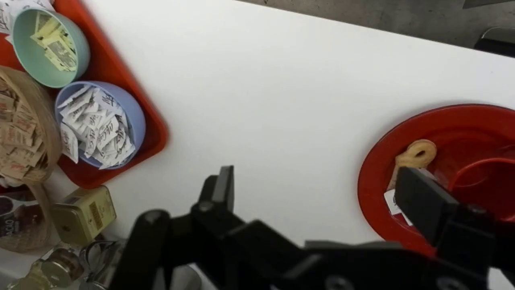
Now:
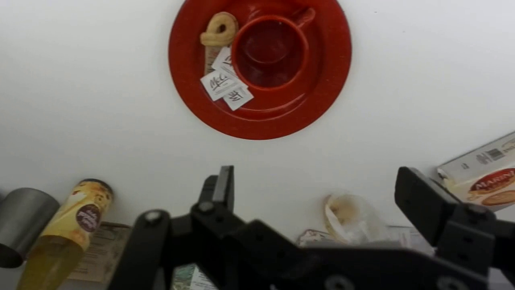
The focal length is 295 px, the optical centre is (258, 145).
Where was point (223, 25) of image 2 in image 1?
[423, 151]
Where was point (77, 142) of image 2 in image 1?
hidden
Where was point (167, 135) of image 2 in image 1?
[331, 238]
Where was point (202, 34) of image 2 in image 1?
[398, 157]
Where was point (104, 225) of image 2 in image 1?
out of view
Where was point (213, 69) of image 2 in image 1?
hidden
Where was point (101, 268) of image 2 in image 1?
out of view
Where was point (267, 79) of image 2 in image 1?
hidden
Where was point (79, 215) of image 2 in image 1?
out of view
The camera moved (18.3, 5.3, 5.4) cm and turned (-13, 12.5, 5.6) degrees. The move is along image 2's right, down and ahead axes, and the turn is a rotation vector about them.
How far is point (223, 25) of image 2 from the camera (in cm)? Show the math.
Match in image 1: (423, 151)
Lens distortion: small
With the camera's turn undone = (423, 151) rotated by (13, -12.5, -5.6) degrees = (346, 73)
Disparity in x = 346 - 223 = 123 px
Pixels from centre = 346 - 258 = 88 px
Depth = (focal length * move right - pixels from centre * move ahead) / disparity = (295 * 18.3 - 88 * 5.4) / 123 = (5398.5 - 475.2) / 123 = 4923.3 / 123 = 40.0 cm
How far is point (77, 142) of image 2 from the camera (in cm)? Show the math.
Match in image 1: hidden, so can't triangulate
Depth by eye ~ 54.5 cm
